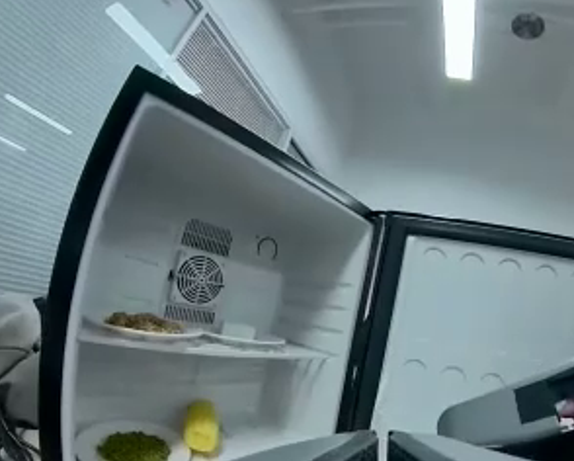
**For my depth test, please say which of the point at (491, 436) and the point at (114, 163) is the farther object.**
the point at (114, 163)

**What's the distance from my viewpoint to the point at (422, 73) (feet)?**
8.1 ft

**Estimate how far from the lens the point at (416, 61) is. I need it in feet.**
7.8 ft

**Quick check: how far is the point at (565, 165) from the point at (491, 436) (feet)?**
10.4 ft

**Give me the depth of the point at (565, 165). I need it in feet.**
6.5 ft

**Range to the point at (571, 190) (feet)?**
6.2 ft

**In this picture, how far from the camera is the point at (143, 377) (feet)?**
1.5 ft

